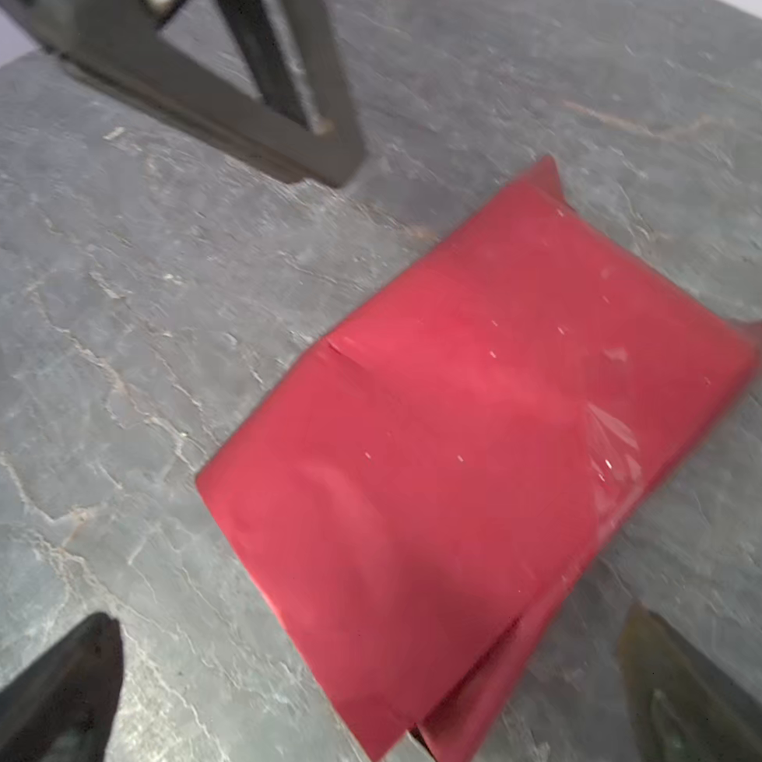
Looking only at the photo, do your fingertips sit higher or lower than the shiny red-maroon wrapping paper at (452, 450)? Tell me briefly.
The fingertips are lower in the photo.
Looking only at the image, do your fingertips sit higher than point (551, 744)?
Yes.
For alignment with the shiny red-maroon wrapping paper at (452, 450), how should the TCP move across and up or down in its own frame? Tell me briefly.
Shift 3.4 centimeters right and 3.8 centimeters down.
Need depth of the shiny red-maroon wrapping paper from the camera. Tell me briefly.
Around 20.2 centimeters.
